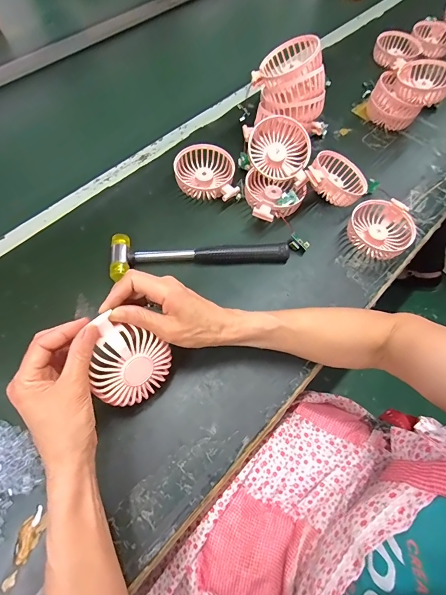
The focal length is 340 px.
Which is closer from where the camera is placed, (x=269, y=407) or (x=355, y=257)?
(x=269, y=407)

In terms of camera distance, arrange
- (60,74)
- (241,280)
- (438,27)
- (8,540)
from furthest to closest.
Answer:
(60,74)
(438,27)
(241,280)
(8,540)

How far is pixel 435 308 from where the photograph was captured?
1241mm

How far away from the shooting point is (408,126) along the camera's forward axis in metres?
0.609

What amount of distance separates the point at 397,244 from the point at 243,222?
0.225 metres

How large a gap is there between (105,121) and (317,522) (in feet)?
4.192

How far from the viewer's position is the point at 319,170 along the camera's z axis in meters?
0.484

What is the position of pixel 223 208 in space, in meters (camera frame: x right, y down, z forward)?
(0.001, -0.136, 0.520)

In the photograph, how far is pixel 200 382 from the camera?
1.313 ft

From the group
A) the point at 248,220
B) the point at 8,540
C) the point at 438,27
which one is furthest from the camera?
the point at 438,27

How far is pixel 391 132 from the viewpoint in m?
0.616

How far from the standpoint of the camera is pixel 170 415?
0.380m

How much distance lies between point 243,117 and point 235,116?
1.5cm

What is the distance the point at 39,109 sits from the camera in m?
1.110

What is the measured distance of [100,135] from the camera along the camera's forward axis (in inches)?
47.58

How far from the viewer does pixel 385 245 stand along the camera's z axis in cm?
48.8

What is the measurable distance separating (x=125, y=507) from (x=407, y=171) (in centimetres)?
62.8

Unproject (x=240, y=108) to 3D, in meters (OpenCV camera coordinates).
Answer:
(0.028, -0.307, 0.552)

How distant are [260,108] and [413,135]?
29.7 cm

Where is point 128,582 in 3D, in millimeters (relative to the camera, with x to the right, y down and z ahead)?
(-87, 261, 312)

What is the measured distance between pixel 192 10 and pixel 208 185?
0.850 m

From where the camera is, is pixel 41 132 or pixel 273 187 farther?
pixel 41 132

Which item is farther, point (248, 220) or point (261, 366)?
point (248, 220)
